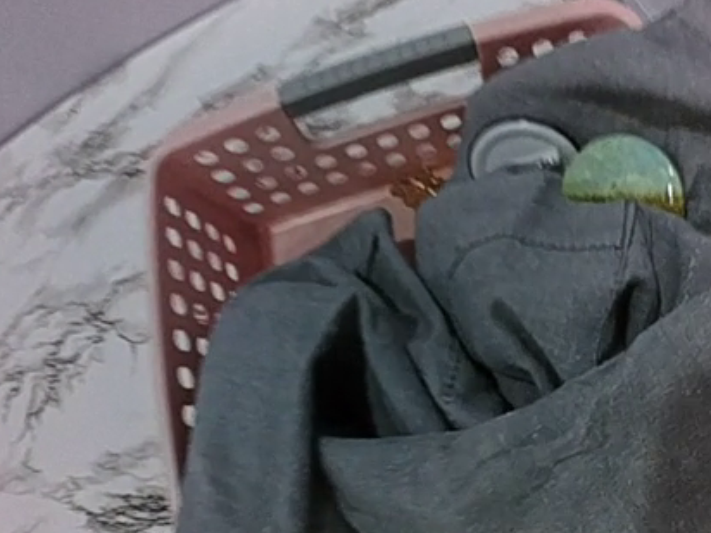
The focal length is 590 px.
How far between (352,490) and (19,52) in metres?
0.377

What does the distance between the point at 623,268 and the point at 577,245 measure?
1.5 cm

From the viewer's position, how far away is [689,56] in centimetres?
14.5

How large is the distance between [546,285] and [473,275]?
0.071 ft

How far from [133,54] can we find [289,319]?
0.318m

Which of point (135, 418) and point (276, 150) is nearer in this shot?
point (276, 150)

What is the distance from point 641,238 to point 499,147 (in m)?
0.067

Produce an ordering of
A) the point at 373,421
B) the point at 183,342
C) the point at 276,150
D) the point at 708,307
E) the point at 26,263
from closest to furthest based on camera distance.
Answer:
the point at 708,307, the point at 373,421, the point at 183,342, the point at 276,150, the point at 26,263

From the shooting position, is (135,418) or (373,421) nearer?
(373,421)

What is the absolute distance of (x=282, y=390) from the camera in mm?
164

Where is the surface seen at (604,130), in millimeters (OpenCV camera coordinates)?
(80, -45, 177)

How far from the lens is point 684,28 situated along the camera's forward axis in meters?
0.150

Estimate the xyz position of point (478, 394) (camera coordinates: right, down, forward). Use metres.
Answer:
(0.032, 0.034, 0.151)

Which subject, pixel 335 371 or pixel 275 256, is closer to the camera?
pixel 335 371

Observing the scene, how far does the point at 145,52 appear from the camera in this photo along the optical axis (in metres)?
0.394

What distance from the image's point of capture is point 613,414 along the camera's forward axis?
0.120 metres

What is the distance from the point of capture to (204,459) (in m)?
0.172

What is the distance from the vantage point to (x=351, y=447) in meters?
0.153

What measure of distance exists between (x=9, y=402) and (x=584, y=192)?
35.1 centimetres

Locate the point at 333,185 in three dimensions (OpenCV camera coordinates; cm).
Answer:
(-1.0, -3.9, 28.1)

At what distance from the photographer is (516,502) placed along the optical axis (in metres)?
0.124

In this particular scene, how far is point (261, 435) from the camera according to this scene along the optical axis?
0.166 meters

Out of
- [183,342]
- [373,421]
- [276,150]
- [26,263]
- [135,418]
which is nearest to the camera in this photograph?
[373,421]
